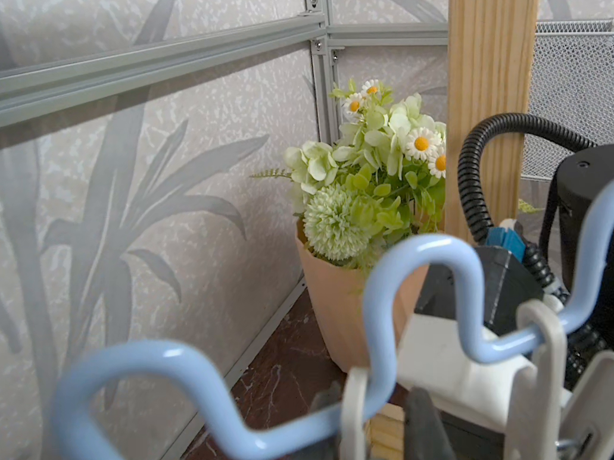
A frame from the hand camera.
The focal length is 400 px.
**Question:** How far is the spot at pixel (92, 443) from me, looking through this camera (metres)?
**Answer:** 0.071 m

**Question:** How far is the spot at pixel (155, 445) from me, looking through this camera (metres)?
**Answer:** 0.519 m

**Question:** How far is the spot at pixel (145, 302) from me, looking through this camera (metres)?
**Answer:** 0.476 m

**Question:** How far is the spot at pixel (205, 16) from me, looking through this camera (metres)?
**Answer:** 0.473 m

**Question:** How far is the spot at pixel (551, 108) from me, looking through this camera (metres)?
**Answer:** 0.530 m

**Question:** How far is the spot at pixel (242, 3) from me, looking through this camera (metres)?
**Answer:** 0.518 m

